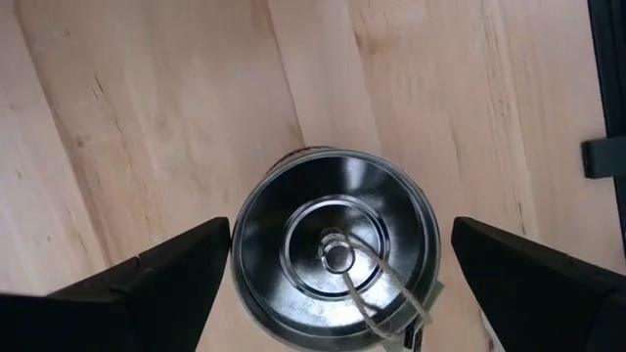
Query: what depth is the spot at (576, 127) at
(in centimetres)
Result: 21.2 cm.
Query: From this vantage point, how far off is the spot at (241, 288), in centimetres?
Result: 11.2 cm.
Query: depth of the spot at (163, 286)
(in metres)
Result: 0.069 m.
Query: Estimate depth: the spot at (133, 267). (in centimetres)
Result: 7.1 cm.
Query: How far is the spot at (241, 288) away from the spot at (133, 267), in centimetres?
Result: 4.8 cm.
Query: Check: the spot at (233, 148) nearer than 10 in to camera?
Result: Yes.
